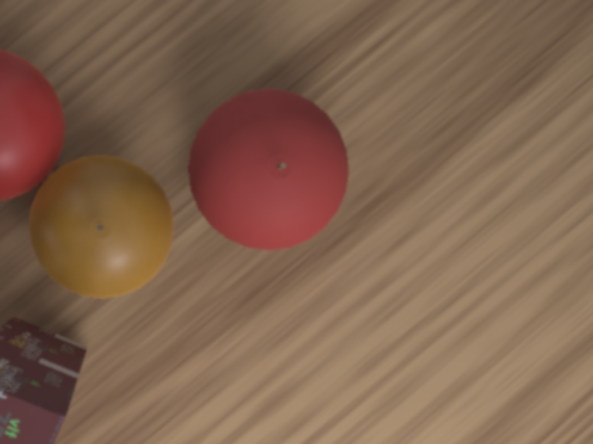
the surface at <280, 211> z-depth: 46.3 cm
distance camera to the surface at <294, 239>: 47.9 cm
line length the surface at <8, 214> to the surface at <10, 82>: 8.6 cm
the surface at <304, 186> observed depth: 46.2 cm
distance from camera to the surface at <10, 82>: 45.0 cm
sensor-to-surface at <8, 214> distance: 50.9 cm
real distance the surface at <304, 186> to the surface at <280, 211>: 1.6 cm
